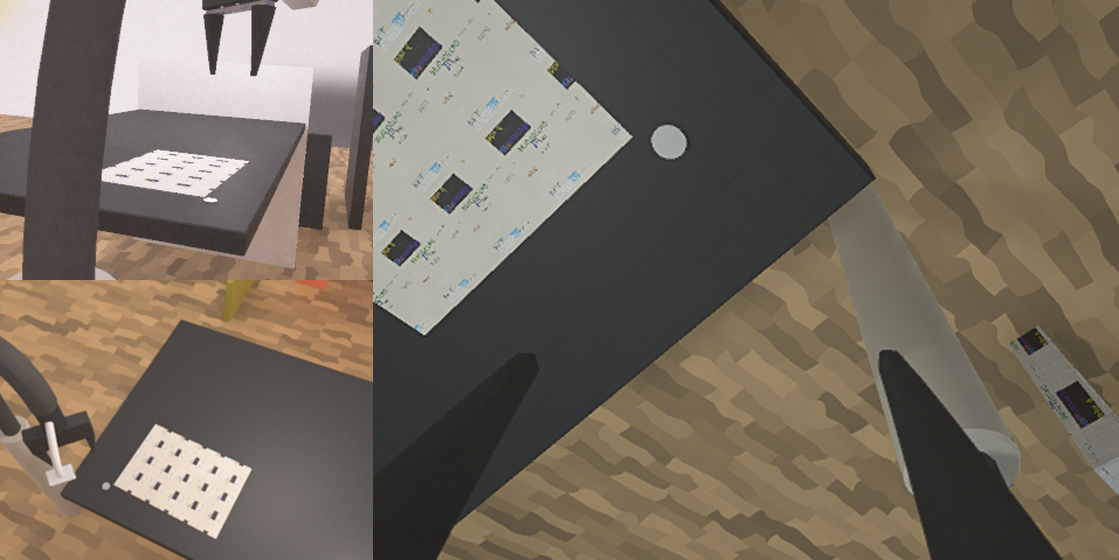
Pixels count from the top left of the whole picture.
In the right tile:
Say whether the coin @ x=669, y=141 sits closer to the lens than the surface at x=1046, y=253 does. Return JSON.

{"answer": true}

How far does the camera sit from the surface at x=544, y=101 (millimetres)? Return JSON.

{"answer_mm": 265}

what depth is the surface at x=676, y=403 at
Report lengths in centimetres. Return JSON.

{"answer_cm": 122.9}

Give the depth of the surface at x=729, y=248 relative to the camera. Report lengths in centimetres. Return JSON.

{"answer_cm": 31.1}

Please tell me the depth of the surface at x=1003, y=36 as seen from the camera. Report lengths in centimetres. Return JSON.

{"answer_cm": 77.3}

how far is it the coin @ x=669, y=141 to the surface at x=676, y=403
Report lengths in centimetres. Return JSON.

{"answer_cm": 103.1}

